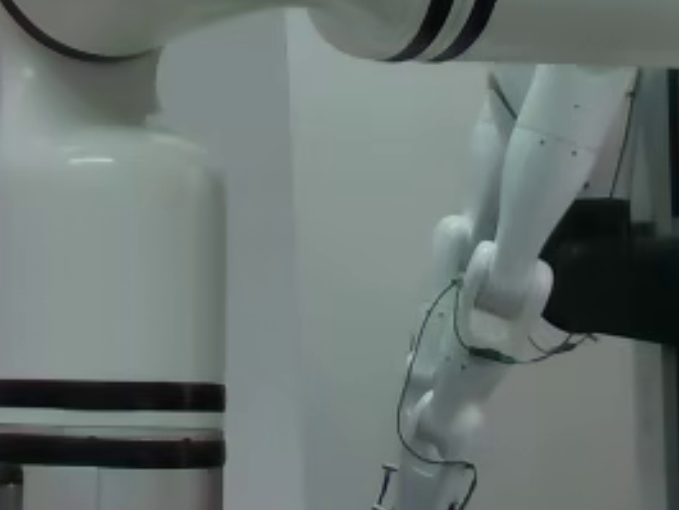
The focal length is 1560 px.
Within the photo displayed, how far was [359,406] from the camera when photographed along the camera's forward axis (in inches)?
105.56

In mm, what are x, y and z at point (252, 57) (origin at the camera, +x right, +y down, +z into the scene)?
(-45, -103, 809)

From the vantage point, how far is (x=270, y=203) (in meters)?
0.82

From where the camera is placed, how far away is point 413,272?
2.65 meters

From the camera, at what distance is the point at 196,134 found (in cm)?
81.0

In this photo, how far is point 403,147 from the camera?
262.5 cm

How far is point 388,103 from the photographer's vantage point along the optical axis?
8.589 ft

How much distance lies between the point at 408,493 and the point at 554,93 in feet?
1.75

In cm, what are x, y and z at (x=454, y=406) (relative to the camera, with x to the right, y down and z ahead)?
(13.9, 18.4, 195.4)

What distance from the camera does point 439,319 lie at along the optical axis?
1.99m

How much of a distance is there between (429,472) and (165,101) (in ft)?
3.99

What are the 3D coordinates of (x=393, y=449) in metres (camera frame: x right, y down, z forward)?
(0.089, 0.329, 2.699)

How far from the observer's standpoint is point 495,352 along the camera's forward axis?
1.95m

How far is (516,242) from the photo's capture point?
74.95 inches
